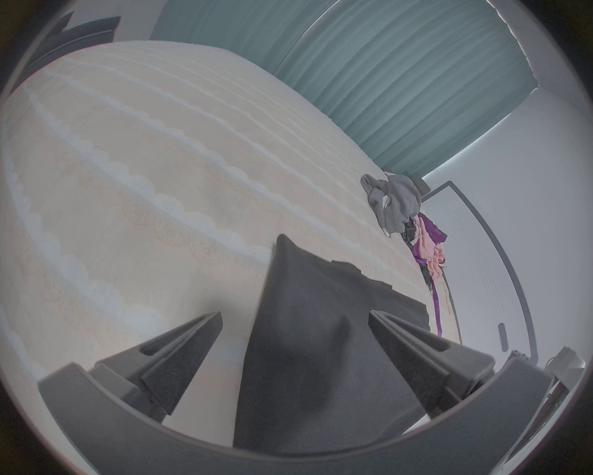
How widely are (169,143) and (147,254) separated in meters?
0.117

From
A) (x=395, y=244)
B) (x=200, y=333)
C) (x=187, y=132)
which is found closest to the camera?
(x=200, y=333)

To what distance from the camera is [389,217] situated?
35.3 centimetres

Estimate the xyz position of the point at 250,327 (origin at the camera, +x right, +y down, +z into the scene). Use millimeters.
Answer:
(-31, 62, 99)

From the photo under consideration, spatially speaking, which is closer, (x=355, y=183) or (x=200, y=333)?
(x=200, y=333)

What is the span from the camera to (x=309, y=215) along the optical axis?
20.1 centimetres

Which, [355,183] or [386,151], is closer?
[355,183]

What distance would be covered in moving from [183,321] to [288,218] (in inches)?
5.24

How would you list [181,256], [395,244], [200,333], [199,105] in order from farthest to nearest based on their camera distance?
[395,244], [199,105], [181,256], [200,333]

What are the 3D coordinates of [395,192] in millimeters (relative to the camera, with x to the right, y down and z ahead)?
(270, -123, 383)

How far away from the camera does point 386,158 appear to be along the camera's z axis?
1372 millimetres

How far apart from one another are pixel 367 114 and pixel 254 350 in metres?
1.644

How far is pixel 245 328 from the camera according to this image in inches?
3.81

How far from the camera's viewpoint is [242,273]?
11.5cm

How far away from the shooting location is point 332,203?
0.848ft

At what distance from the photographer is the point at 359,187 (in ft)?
1.360

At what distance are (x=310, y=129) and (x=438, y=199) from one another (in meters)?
1.324

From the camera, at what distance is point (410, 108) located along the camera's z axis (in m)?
0.945

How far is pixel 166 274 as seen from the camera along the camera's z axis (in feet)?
0.270

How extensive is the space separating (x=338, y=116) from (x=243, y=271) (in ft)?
5.100

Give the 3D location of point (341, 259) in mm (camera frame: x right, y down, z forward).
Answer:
(57, 27, 198)

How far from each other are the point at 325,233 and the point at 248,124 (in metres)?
0.214

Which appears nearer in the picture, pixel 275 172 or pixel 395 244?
pixel 275 172
